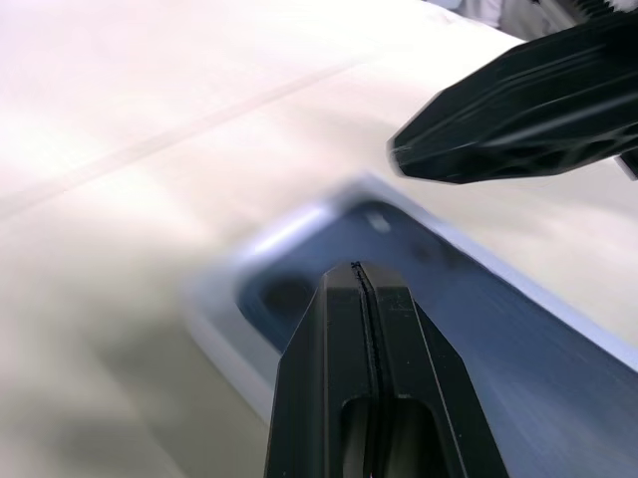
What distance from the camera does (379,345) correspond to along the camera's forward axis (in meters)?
0.064

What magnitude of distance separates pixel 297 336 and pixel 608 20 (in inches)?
3.89

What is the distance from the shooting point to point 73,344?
0.135 m

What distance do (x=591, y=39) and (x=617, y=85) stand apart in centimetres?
1.3

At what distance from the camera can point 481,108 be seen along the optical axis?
9.2 centimetres

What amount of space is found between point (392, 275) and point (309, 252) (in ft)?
0.245

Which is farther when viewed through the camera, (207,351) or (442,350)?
(207,351)

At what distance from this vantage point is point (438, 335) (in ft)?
0.225

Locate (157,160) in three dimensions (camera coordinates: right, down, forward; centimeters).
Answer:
(-8.9, -4.4, 21.3)

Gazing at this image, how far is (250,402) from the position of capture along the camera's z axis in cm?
12.6

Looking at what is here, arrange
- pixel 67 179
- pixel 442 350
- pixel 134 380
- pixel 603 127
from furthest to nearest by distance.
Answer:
pixel 67 179, pixel 134 380, pixel 603 127, pixel 442 350

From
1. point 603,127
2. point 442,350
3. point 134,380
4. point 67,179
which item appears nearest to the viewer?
point 442,350

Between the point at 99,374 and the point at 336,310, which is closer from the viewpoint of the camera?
the point at 336,310

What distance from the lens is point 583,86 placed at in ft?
0.282

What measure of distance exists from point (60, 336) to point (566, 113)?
0.167m

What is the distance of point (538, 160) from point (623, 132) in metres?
0.018

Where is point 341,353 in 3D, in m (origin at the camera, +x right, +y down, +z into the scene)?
(0.003, 0.018, 0.063)

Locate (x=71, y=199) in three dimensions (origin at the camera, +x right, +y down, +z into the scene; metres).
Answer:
(-0.118, -0.020, 0.183)

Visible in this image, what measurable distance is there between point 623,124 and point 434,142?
1.60 inches

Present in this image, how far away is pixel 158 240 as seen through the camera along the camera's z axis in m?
0.171

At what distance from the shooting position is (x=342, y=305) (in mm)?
72

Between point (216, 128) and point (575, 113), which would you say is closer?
point (575, 113)

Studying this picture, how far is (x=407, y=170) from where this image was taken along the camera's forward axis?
101 mm
